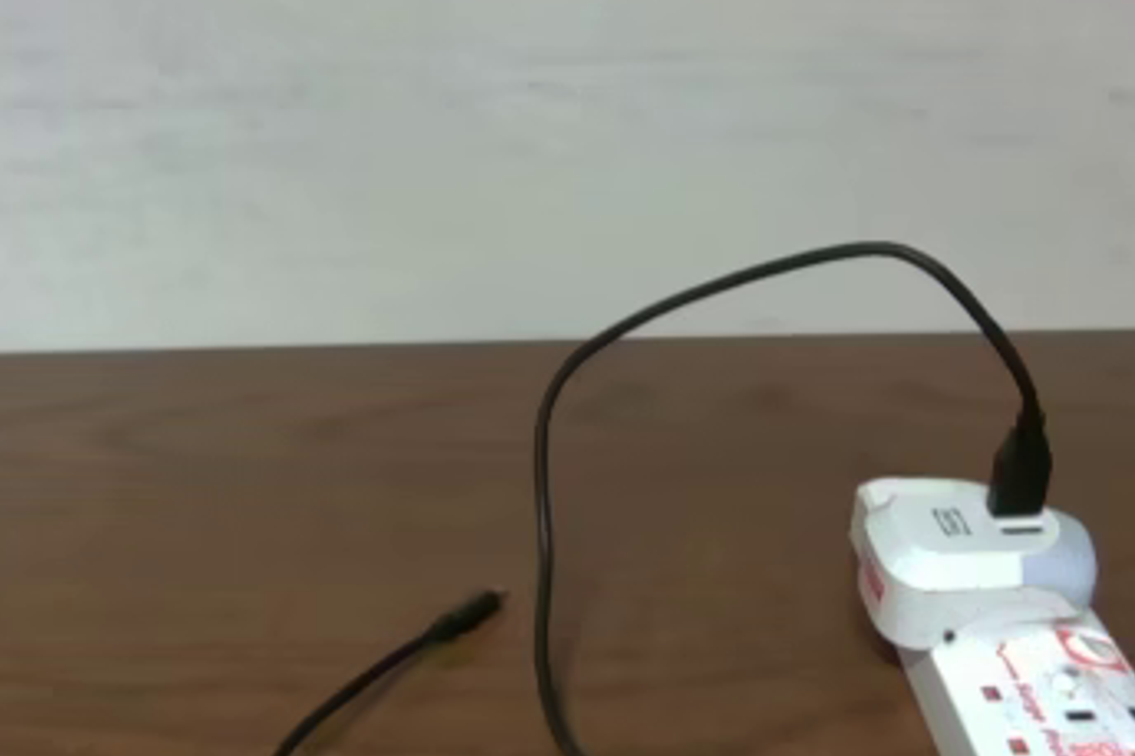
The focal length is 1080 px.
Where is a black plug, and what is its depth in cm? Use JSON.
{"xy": [1017, 496], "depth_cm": 34.2}
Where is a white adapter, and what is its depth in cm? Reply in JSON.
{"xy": [1054, 737], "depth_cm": 30.5}
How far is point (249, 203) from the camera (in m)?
0.581
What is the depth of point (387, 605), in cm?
41.2
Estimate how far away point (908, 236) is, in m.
0.594
